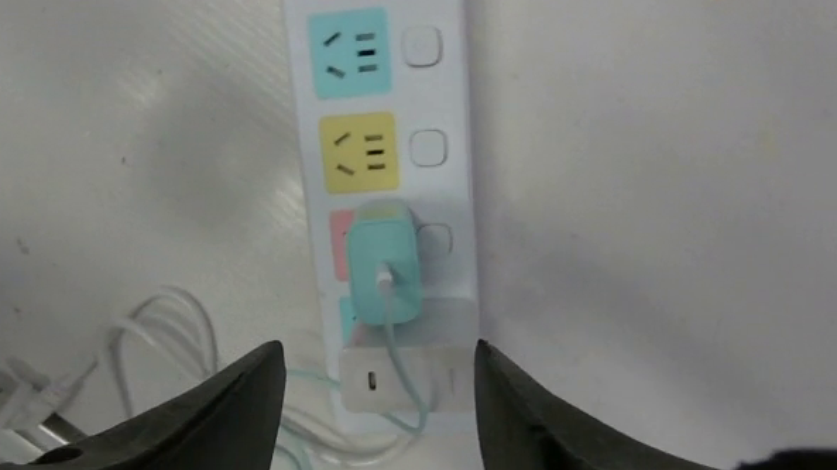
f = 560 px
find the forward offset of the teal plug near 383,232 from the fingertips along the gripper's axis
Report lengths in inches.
2.8 in.

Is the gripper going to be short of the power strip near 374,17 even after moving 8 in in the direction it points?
Nope.

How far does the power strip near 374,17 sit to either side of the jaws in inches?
Left: 0.2 in.

